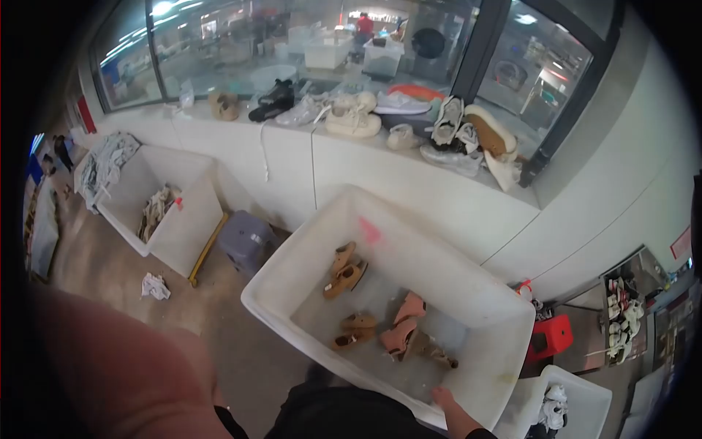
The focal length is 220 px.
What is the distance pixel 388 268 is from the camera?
131.1 cm

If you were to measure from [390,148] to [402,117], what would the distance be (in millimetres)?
175

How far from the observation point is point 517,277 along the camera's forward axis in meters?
1.545

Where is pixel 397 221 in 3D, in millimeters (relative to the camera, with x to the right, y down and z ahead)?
(150, -26, 1146)

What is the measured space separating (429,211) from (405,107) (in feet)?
1.635

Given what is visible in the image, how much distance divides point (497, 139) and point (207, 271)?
2247mm

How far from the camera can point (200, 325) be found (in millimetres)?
1310

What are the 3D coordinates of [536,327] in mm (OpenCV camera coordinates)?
(1341, 801, 1281)

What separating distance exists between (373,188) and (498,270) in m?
1.163

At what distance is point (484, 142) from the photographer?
786 millimetres

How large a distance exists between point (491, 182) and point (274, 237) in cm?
144.0

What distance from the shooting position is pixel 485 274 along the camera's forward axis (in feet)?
3.372

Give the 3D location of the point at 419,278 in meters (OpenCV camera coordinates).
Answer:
(0.287, 0.287, 1.215)

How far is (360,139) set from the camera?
3.095ft

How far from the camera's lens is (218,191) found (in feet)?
5.103

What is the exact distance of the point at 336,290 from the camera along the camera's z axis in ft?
4.669

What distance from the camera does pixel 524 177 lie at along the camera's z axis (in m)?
0.916

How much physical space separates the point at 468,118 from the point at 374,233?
78.4cm
